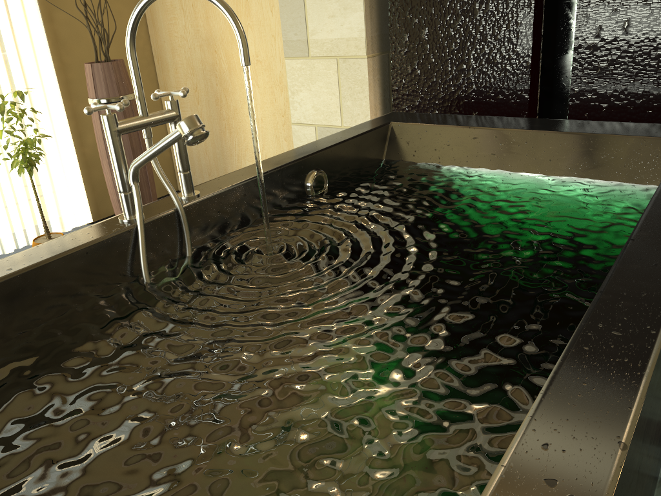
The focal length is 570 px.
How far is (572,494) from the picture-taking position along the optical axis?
1.59ft

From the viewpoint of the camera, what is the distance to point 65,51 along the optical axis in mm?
3257

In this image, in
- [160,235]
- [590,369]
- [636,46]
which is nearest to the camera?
[590,369]

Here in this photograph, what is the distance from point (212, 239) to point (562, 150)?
3.37ft

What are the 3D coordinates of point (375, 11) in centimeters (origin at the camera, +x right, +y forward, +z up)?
(19, 243, 97)

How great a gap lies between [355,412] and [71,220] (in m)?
3.11

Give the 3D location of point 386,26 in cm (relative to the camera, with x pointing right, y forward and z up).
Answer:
(25, 252, 94)

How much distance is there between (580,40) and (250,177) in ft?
4.17

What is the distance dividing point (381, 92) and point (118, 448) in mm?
2120

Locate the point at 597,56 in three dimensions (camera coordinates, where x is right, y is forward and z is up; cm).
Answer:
(90, 194, 62)

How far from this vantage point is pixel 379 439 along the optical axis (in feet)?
2.39

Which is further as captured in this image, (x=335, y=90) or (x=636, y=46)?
(x=335, y=90)

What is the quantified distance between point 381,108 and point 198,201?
1464 millimetres

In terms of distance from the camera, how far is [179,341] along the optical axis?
97cm

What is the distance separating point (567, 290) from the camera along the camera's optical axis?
1029mm

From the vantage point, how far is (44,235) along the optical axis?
8.88ft

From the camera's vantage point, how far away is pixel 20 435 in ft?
2.57

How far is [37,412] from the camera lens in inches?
32.9

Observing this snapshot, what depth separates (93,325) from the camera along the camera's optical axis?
1.06 meters

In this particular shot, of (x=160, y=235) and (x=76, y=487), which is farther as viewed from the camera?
(x=160, y=235)

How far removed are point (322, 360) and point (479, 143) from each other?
1.13 m

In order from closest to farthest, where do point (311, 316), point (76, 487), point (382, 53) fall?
point (76, 487) → point (311, 316) → point (382, 53)

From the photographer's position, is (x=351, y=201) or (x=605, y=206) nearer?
(x=605, y=206)
